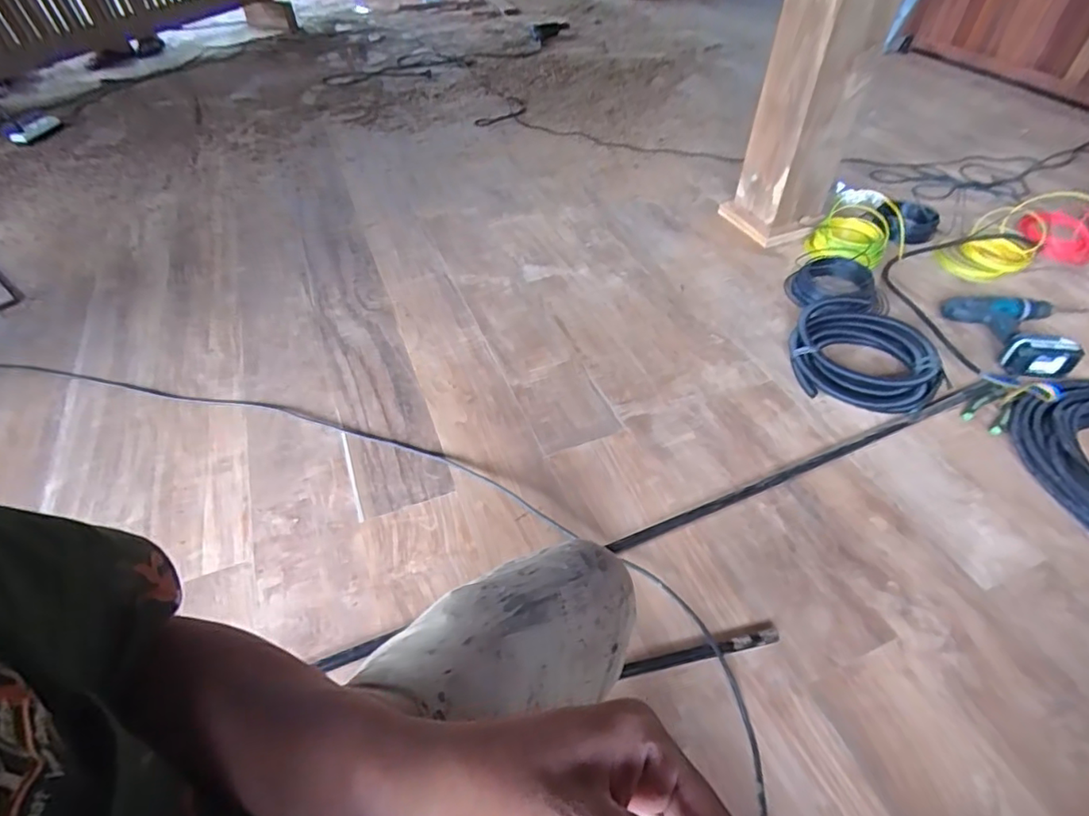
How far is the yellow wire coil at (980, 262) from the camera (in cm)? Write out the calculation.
Edges: (938, 263), (1036, 250)
Real size: about 24.8 cm
Apparent size = sqrt((1036 - 938)^2 + (263 - 250)^2) = 99 px
Focal length: about 550 px
Depth = focal length * real size / apparent size = 550 * 24.8 / 99 = 137.8 cm
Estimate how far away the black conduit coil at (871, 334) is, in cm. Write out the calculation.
Edges: (789, 357), (939, 357)
Real size: about 31.5 cm
Apparent size = 939 - 789 = 150 px
Depth = focal length * real size / apparent size = 550 * 31.5 / 150 = 115.5 cm
